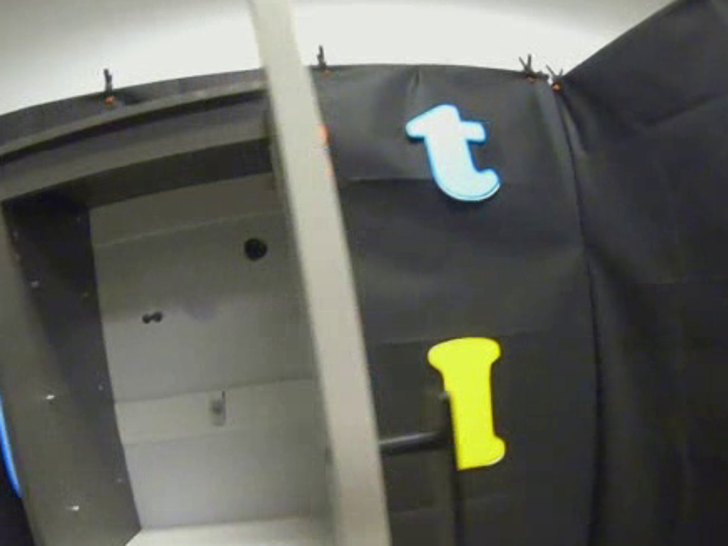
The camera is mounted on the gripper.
Which one's further back, the spot at (398,508) or the spot at (117,171)?
a) the spot at (117,171) b) the spot at (398,508)
=> b) the spot at (398,508)
Depth reading at the spot at (394,271)?
a) 11.9 centimeters b) 112.0 centimeters c) 53.0 centimeters d) 25.1 centimeters
=> b) 112.0 centimeters
In this picture, how far from the camera is the spot at (448,266)?
a) 114.5 centimeters b) 230.9 centimeters c) 465.7 centimeters d) 939.1 centimeters
=> a) 114.5 centimeters
What depth does the camera see the spot at (491,523) at?
a) 194.1 centimeters b) 101.6 centimeters
=> b) 101.6 centimeters
What's the range from the camera to the spot at (403,273)?
a) 112.2 centimeters b) 52.5 centimeters c) 240.0 centimeters d) 513.1 centimeters
=> a) 112.2 centimeters
How distant is the spot at (394,271) from the spot at (398,508)?
a) 33.1 centimeters b) 54.5 centimeters c) 20.1 centimeters
=> b) 54.5 centimeters
